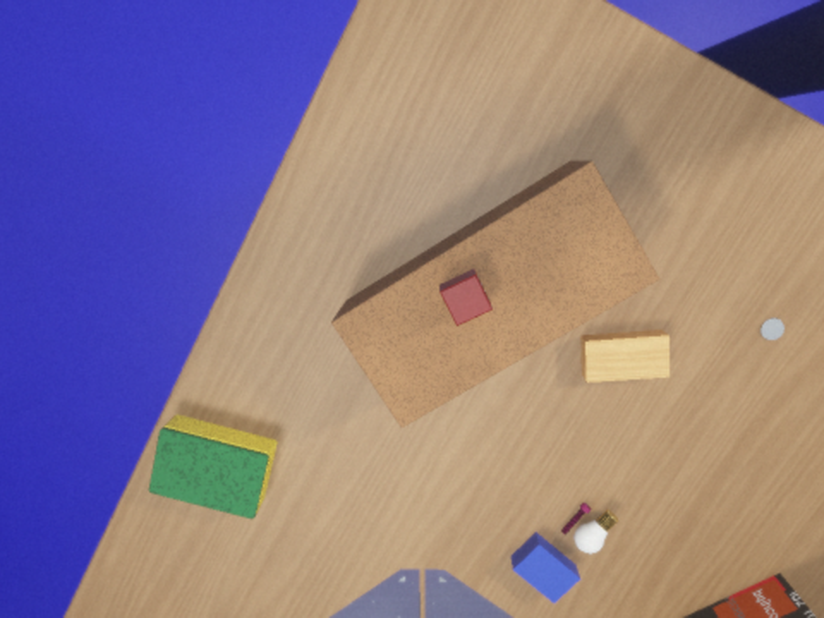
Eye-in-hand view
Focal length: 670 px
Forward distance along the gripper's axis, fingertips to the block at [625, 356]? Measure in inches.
The block at [625, 356]: 15.1 inches.
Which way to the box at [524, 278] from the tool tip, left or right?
Right!
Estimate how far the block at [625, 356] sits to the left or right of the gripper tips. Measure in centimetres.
For the block at [625, 356]: 16.5 centimetres right.
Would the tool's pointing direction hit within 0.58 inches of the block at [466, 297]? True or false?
False.
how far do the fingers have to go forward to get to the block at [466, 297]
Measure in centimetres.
The block at [466, 297] is 29.8 centimetres ahead.
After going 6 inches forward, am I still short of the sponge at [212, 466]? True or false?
True.
